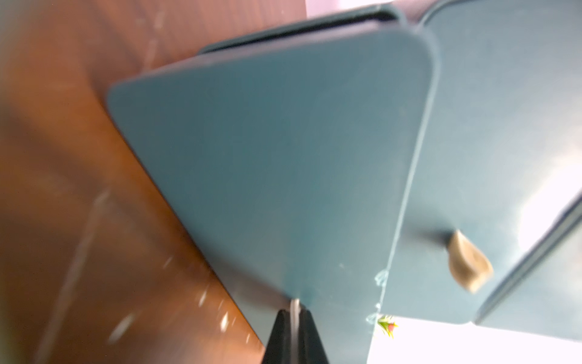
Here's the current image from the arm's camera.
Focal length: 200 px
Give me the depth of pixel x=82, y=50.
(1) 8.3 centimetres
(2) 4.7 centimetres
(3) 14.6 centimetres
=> 2
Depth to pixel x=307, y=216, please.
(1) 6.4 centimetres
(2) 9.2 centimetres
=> 1
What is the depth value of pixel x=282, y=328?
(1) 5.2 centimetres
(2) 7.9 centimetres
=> 2
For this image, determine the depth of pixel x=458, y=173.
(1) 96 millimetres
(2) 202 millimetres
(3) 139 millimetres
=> 1
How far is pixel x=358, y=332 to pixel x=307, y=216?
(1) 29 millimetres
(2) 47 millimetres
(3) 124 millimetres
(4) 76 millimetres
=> 4
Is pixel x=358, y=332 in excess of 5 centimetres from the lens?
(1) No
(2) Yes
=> 2
